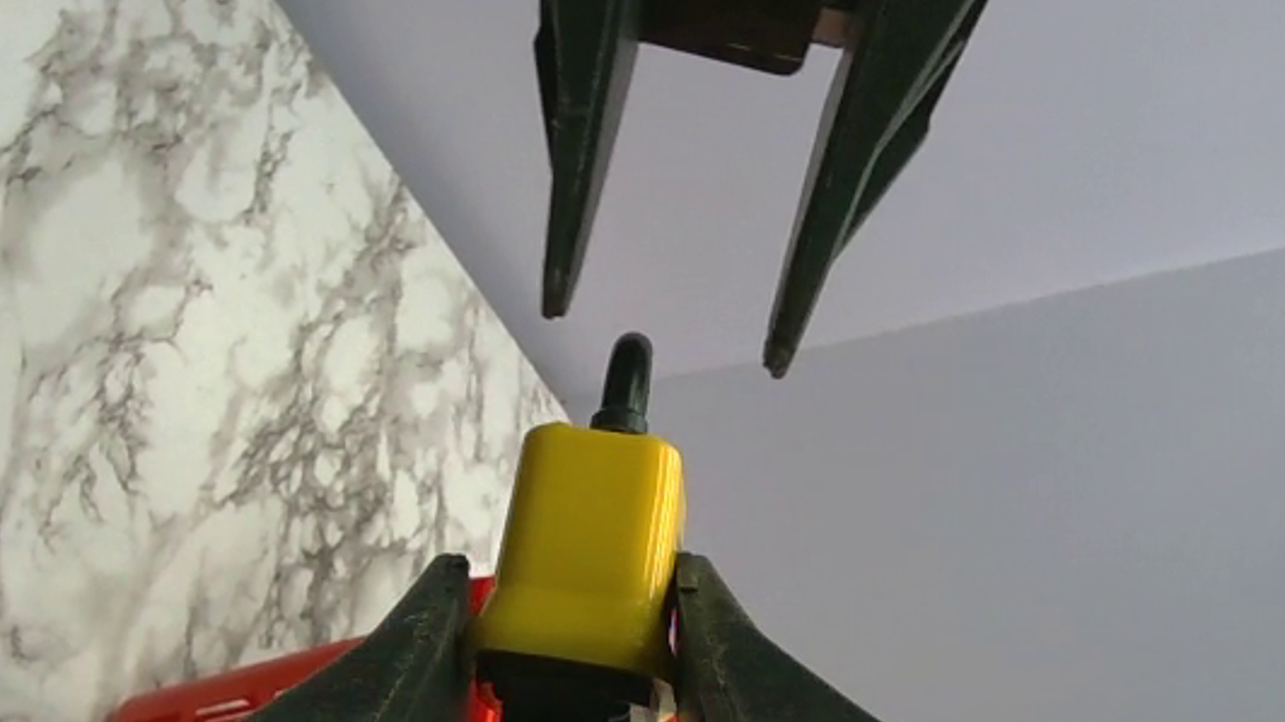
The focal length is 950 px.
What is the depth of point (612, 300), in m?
0.977
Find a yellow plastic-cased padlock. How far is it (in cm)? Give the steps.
Pixel: (597, 505)
Edge pixels: (503, 537), (675, 559)
Apparent size = √((675 - 503)² + (559 - 537)²) = 173 px
Physical size ≈ 2.3 cm
Depth = focal length × physical size / apparent size = 950 × 2.3 / 173 = 12.6 cm
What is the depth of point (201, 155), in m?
0.595
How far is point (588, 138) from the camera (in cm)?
16.7
